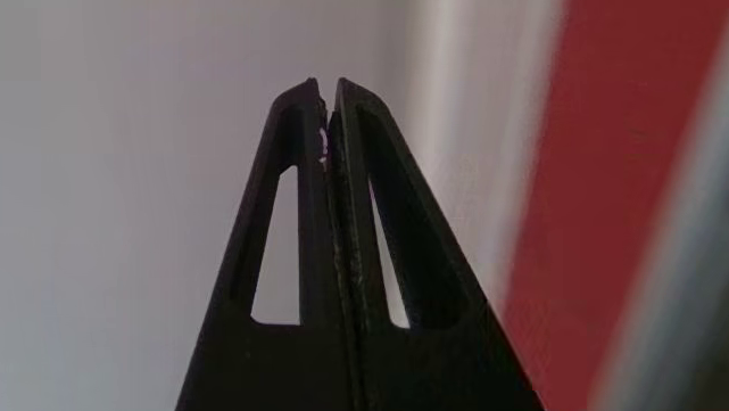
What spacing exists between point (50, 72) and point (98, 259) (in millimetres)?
185

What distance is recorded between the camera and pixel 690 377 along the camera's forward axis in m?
0.71

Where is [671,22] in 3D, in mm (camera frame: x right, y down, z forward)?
(201, -123, 515)

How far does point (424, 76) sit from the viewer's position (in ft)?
2.10

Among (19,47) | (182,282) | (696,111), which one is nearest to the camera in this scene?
(19,47)

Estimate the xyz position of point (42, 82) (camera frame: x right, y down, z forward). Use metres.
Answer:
(-0.223, -0.085, 0.485)

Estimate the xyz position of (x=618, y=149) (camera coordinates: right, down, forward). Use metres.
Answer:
(0.193, -0.045, 0.604)

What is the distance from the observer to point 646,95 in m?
0.56

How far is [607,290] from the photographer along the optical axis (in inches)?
26.57

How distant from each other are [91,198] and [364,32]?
25.3 cm

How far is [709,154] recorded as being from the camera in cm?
52.5

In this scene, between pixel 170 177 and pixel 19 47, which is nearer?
pixel 19 47

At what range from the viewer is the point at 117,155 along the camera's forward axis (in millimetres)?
551

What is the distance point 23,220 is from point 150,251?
11.6 cm

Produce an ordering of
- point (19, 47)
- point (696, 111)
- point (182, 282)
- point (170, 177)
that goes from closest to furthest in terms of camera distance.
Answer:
point (19, 47) < point (696, 111) < point (170, 177) < point (182, 282)

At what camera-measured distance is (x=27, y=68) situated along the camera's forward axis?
0.47m

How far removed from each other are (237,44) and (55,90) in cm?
13.6

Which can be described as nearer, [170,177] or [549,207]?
[170,177]

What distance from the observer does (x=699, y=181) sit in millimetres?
539

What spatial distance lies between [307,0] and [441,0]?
0.371 feet

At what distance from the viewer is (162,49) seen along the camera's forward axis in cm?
51.2

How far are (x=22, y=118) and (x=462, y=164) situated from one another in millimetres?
377

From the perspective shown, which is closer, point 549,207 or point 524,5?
point 524,5
